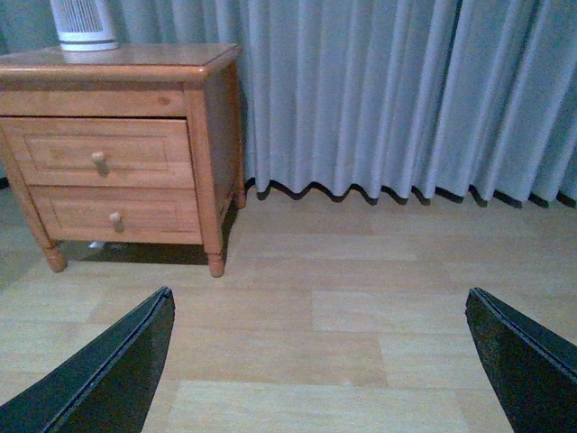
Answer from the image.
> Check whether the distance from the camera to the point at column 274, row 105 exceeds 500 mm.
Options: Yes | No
Yes
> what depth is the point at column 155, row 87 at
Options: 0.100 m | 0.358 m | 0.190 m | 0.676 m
0.676 m
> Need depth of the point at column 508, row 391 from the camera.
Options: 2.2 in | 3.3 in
3.3 in
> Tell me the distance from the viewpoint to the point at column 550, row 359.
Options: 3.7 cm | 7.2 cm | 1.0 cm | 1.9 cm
7.2 cm
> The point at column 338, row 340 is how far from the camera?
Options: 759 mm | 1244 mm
759 mm
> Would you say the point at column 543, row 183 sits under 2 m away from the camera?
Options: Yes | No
Yes
